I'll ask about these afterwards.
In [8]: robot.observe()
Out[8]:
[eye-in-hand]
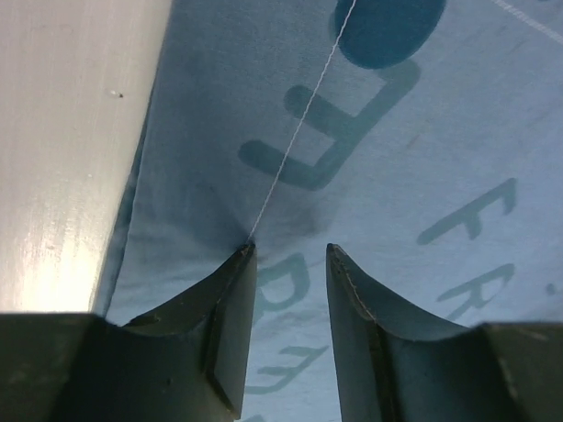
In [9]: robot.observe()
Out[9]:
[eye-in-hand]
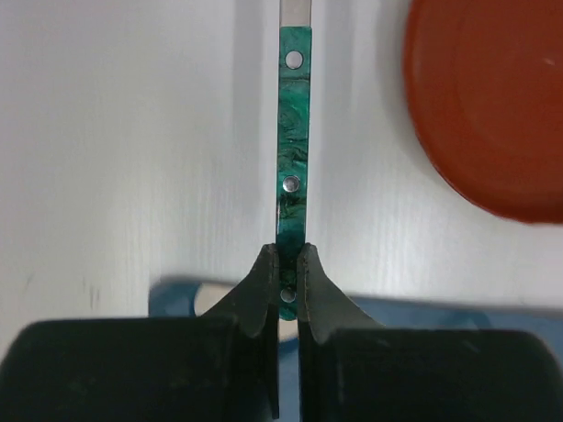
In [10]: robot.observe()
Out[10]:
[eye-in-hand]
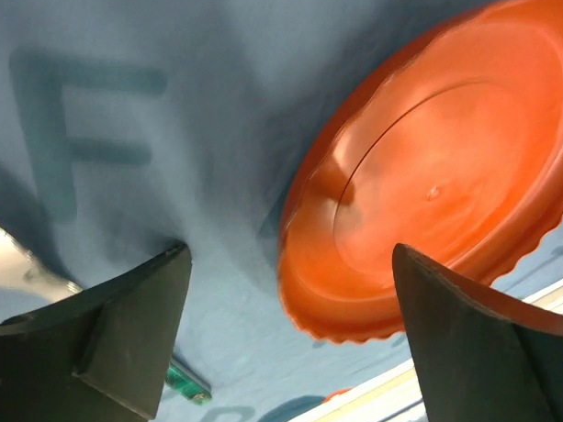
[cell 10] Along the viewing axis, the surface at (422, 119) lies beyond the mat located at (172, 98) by 3.1 centimeters.
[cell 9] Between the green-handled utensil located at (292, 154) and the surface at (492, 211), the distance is 12.4 centimeters.
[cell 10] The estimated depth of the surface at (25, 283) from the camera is 12.8 centimeters.
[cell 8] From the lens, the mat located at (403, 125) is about 13.2 centimeters away.
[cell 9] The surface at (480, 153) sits 18.8 centimeters from the camera.
